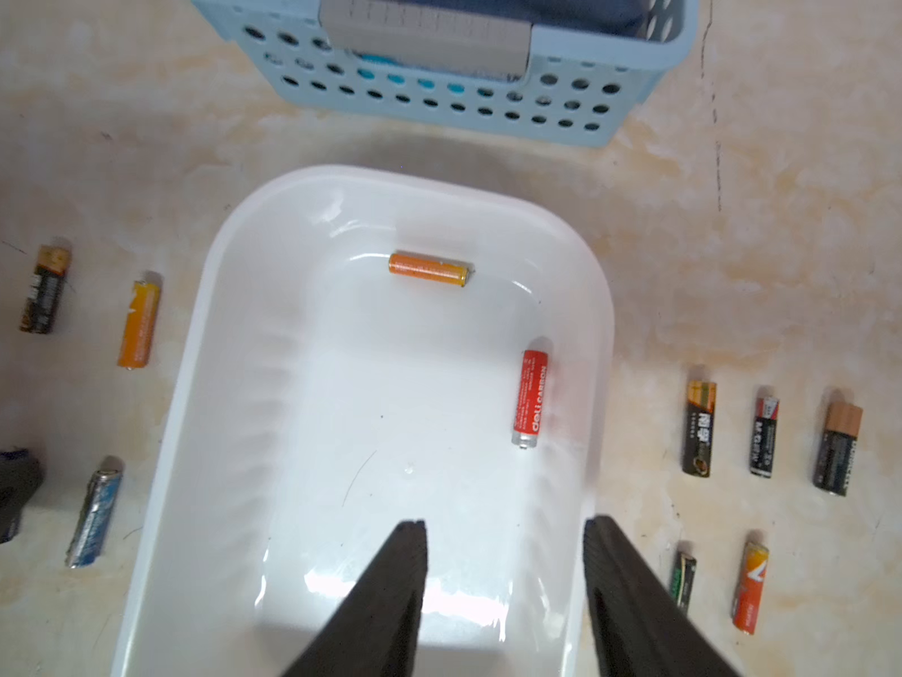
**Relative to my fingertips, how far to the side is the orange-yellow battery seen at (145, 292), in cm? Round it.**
19cm left.

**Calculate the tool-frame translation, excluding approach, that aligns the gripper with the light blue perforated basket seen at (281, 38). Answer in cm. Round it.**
10cm left; 12cm up.

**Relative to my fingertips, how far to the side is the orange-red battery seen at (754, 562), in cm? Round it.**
14cm right.

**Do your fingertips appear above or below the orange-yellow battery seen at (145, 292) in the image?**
Below.

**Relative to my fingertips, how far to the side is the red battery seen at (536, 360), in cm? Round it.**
2cm right.

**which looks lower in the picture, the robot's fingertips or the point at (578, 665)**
The point at (578, 665).

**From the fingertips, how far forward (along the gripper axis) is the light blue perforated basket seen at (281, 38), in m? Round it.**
Approx. 0.14m.

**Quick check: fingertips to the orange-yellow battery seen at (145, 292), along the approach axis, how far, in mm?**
Approx. 125mm.

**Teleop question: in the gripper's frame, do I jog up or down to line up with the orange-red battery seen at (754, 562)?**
Down.

